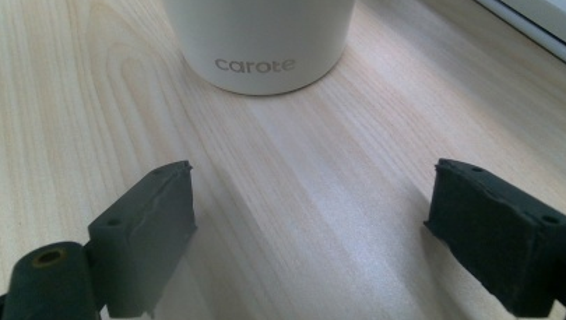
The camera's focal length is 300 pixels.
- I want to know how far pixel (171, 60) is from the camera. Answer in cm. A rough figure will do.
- The depth is 14 cm.
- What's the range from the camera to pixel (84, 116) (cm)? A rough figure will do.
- I'd say 13 cm.
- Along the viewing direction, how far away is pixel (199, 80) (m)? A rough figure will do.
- That's 0.13 m.
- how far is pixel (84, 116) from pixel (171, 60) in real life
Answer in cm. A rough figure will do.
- Just about 4 cm.
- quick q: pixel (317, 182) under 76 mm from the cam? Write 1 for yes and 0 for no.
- 0
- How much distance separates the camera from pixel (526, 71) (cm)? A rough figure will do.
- About 13 cm from the camera.
